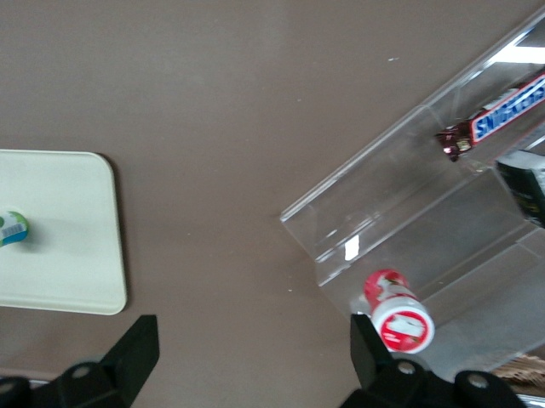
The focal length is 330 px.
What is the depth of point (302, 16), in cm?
40.2
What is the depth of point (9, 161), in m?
0.491
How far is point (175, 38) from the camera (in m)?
0.423
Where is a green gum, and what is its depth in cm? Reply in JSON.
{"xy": [11, 228], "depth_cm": 49.2}
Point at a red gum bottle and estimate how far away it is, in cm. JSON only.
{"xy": [398, 312], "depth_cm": 30.4}
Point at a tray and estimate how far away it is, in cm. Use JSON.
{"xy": [77, 256], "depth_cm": 52.1}
